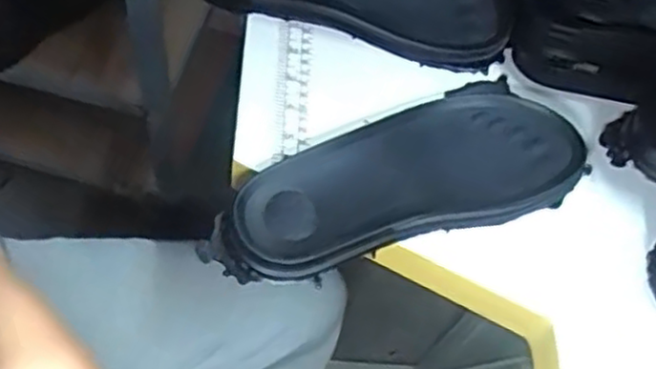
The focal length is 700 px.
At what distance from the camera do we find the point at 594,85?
512 mm

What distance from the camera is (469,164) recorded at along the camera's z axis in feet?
1.545

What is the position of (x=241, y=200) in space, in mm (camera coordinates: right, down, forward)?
(-54, 10, 430)

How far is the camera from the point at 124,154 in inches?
44.65

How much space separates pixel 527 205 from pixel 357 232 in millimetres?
116

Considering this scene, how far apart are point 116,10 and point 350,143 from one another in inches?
20.12

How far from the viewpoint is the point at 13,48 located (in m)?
0.921

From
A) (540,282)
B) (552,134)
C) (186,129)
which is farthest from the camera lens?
(186,129)

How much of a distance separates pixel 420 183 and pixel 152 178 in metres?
0.776

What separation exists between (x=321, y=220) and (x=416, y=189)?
0.223 ft

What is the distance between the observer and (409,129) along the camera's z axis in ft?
1.572

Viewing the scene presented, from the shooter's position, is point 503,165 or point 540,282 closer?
point 503,165

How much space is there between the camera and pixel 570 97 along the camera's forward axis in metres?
0.523

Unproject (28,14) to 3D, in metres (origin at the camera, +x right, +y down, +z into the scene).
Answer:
(-0.387, -0.220, 0.891)

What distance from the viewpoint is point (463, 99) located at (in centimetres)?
50.0

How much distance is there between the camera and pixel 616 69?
0.495 m

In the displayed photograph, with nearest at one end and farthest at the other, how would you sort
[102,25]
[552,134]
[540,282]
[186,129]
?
[552,134] < [540,282] < [102,25] < [186,129]

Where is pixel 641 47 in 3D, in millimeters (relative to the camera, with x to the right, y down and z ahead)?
(208, -91, 484)

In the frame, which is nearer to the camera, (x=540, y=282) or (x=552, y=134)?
(x=552, y=134)

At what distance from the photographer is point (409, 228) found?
436 millimetres

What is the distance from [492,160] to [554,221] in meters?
0.101

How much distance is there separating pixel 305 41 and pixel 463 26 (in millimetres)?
116

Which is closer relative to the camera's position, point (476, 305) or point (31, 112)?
point (476, 305)
